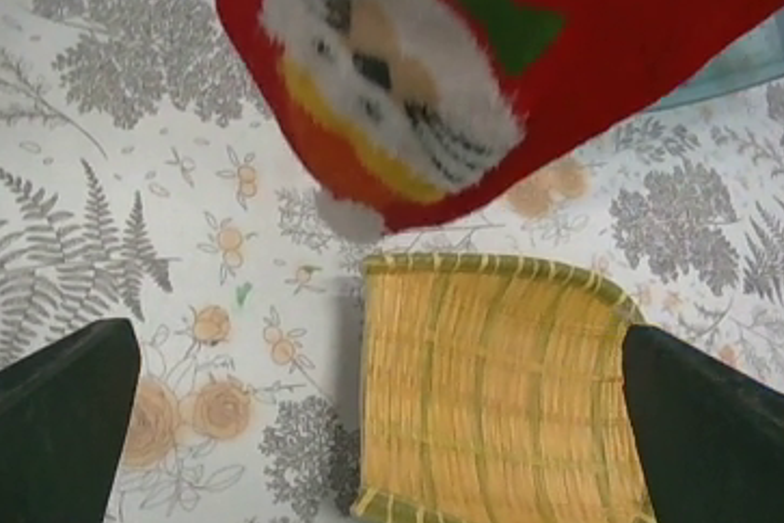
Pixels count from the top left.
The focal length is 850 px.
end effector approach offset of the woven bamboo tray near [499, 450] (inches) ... 5.1
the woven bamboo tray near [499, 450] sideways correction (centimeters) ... 6.4 to the right
